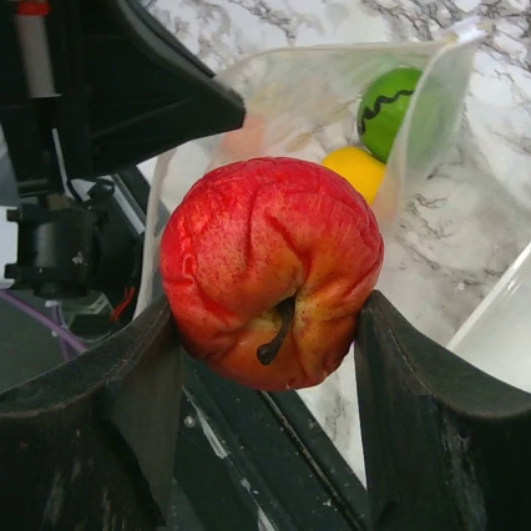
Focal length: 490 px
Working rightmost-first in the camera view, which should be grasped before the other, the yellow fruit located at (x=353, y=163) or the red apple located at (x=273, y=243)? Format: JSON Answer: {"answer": "the yellow fruit"}
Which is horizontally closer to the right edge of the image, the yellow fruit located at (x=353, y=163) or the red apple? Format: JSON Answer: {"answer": "the yellow fruit"}
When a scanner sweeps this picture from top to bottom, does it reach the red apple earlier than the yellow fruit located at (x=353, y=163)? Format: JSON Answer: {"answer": "no"}
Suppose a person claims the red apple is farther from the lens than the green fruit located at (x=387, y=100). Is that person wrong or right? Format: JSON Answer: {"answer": "wrong"}
